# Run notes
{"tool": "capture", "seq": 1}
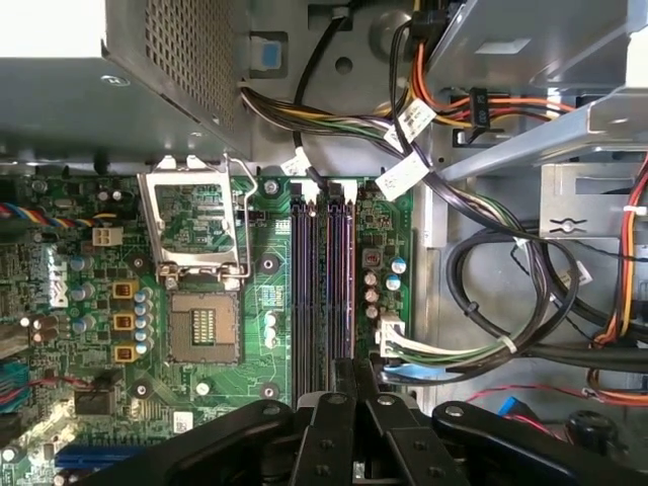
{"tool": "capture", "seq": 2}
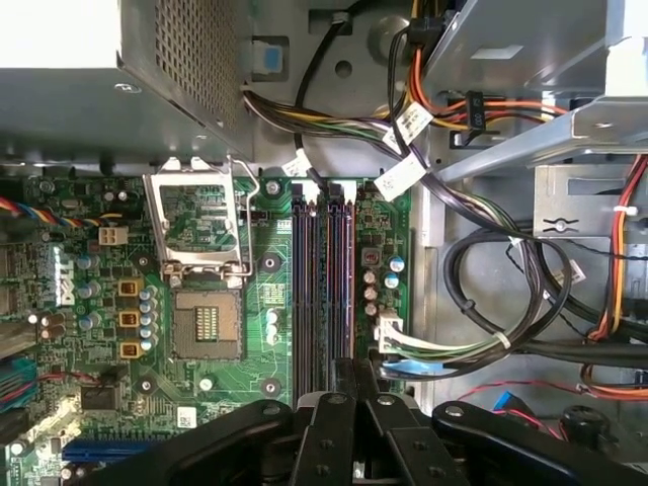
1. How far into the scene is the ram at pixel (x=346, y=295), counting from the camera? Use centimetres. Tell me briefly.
Roughly 22.0 cm from the viewpoint.
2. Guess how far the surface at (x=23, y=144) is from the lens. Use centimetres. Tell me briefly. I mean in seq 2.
17.8 cm, roughly.
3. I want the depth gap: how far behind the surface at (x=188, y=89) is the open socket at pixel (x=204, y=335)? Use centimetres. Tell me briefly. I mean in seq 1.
The open socket at pixel (x=204, y=335) is 10.0 cm farther back.
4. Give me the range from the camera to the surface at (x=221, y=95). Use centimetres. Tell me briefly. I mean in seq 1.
Roughly 17.1 cm from the viewpoint.
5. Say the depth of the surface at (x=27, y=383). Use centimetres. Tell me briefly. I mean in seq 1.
That's 23.4 cm.
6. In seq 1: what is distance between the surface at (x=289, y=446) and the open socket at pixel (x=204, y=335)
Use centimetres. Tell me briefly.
14.3 cm
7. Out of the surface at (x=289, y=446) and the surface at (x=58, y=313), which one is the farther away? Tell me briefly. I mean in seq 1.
The surface at (x=58, y=313) is further away.
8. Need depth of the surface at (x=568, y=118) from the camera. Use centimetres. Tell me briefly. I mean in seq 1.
The depth is 9.9 cm.
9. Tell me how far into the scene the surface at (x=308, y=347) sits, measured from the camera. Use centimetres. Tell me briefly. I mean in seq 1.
I'd say 22.6 cm.
